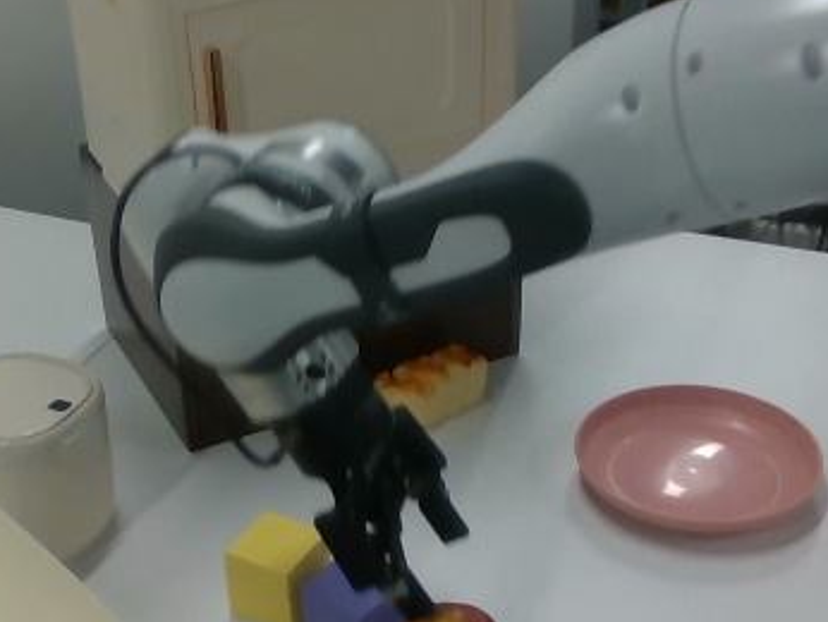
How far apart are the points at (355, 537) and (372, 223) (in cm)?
26.4
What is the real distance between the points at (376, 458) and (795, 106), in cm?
41.1
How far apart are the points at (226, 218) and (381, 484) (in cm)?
25.2
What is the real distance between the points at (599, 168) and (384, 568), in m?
0.336
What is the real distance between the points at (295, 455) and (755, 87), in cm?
41.1
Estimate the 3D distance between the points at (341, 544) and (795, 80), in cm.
42.2
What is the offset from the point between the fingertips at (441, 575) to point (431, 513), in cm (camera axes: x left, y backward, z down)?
0.2, -3.2, -3.9
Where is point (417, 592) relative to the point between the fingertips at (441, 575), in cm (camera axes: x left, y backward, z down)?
2.2, 4.9, 0.4
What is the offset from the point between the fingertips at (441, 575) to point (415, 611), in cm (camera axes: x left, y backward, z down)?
2.4, 5.0, 1.6
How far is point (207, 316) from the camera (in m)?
0.789
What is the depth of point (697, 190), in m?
0.683
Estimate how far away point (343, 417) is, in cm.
93.5
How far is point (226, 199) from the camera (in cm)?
80.7
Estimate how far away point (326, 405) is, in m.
0.932
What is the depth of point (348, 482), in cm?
94.6
